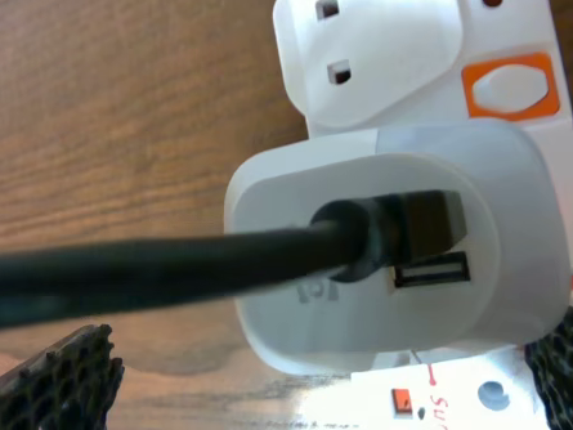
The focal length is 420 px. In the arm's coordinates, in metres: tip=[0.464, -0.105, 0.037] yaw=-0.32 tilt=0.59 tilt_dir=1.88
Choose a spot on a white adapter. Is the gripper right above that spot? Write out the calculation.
White adapter: at (319, 322)
Going straight down, the gripper lands at: (301, 349)
Error right in the picture ≈ 0.008 m
Error up in the picture ≈ 0.009 m
Picture right, in the arm's axes = (cos(yaw), sin(yaw)) = (cos(-0.32), sin(-0.32)) = (0.949, -0.315)
Picture up, in the arm's axes = (-sin(yaw), cos(yaw)) = (0.315, 0.949)
Move = error right × picture right + error up × picture up = 0.008 × (0.949, -0.315) + 0.009 × (0.315, 0.949) = (0.010, 0.006) m
Target = tip + move = (0.464, -0.105) + (0.010, 0.006) = (0.474, -0.099) m
Distance to move = √(0.010² + 0.006²) = 0.012 m
Lined up (within 0.02 m)? 0.012 < 0.02, so yes
